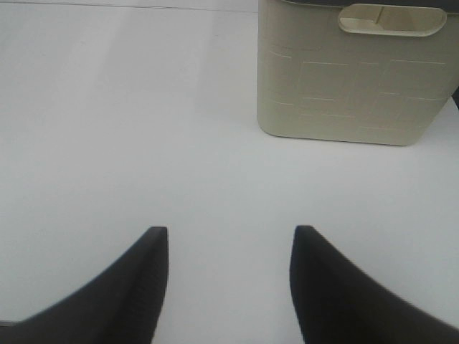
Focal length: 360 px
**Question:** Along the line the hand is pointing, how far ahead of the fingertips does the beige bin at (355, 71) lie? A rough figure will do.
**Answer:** The forward offset of the beige bin at (355, 71) from the gripper's fingertips along the gripper's axis is 25 cm.

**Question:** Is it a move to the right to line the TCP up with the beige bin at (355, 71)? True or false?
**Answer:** true

